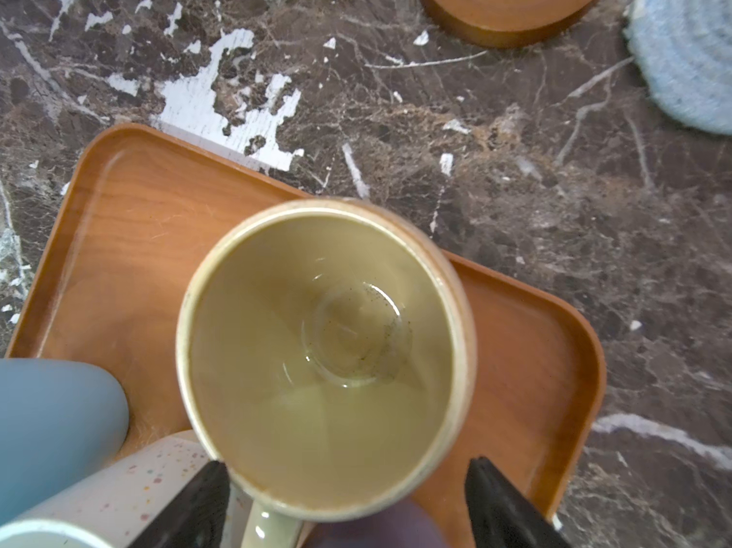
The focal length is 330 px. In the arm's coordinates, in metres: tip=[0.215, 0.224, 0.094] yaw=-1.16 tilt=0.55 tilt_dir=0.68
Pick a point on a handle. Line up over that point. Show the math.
Handle: pixel (267, 533)
Going straight down, the gripper lands at: (343, 472)
Error right in the image: about -0.026 m
Error up in the image: about -0.022 m
Image right, in the arm's axes = (cos(yaw), sin(yaw)) = (cos(-1.16), sin(-1.16)) = (0.399, -0.917)
Image up, in the arm's axes = (-sin(yaw), cos(yaw)) = (0.917, 0.399)
Move = error right * image right + error up * image up = -0.026 * (0.399, -0.917) + (-0.022) * (0.917, 0.399) = (-0.031, 0.015) m
New position = tip + move = (0.215, 0.224) + (-0.031, 0.015) = (0.184, 0.239) m
Length of the move = sqrt((-0.031)^2 + 0.015^2) = 0.034 m
Lined up already (within 0.02 m)? 0.034 >= 0.02, so no
